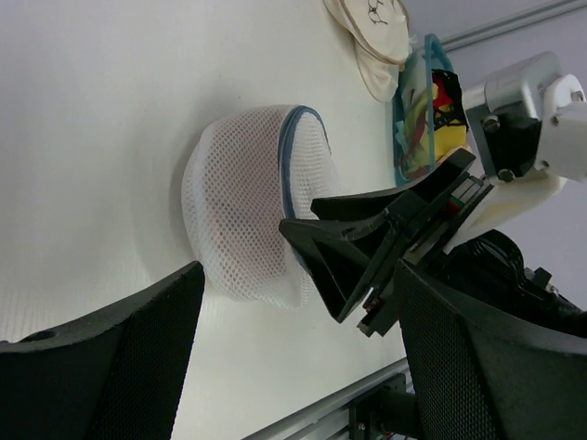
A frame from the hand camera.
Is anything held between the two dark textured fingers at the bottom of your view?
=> No, nothing is between them.
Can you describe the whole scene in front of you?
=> A white mesh bag with a dark blue-grey band lies on a pale table, with another robot arm's black gripper reaching in at it from the right. Your own dark, textured gripper fingers show at the bottom of the view. Towards the top right are a cream-coloured cloth item with a dark drawing on it and a teal see-through basket holding colourful things.
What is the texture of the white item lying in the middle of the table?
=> It has a fine mesh texture full of tiny holes.
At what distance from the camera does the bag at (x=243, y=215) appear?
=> 29.0 centimeters.
